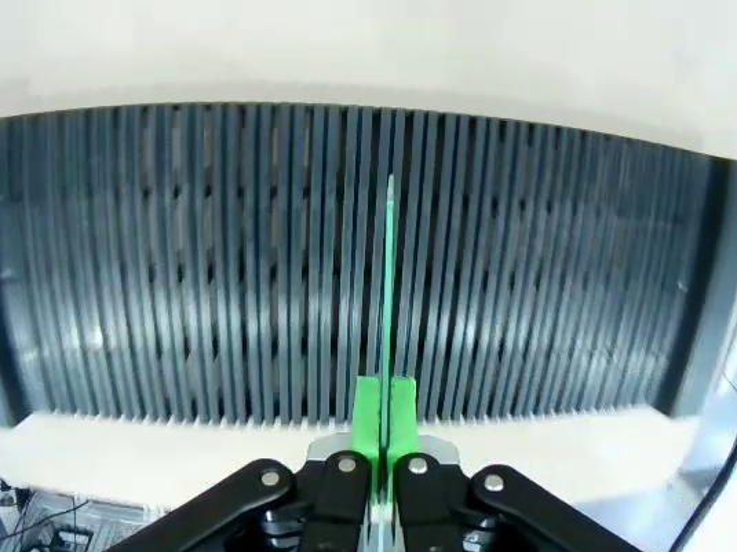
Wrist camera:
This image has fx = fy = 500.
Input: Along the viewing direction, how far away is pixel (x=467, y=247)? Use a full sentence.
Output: In this image, the depth of pixel (x=467, y=247) is roughly 25.2 cm.
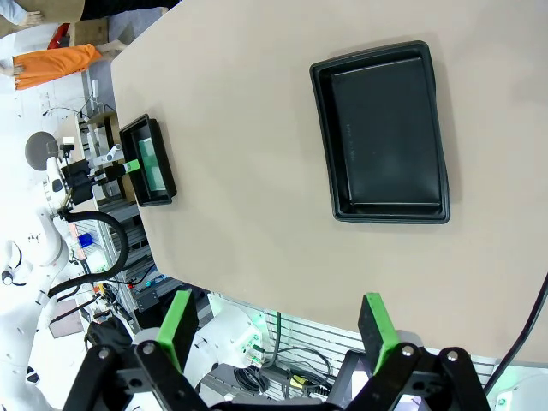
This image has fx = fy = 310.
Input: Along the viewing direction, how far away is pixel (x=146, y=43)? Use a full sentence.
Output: In this image, the depth of pixel (x=146, y=43) is roughly 54.3 cm.
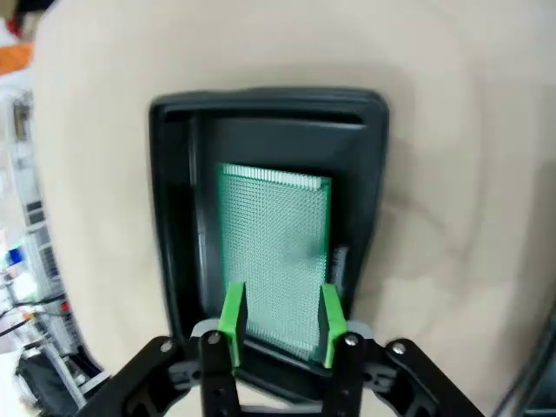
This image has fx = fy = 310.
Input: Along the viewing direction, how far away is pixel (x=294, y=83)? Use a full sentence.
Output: In this image, the depth of pixel (x=294, y=83) is roughly 15.7 cm.
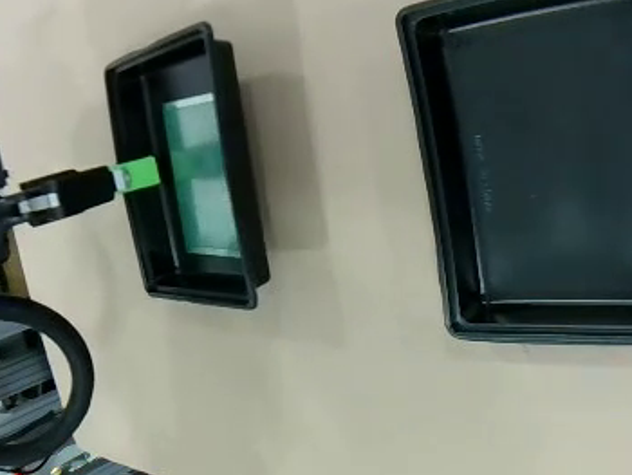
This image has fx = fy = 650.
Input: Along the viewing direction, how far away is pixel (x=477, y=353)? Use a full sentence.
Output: In this image, the depth of pixel (x=477, y=353) is roughly 39.3 cm.
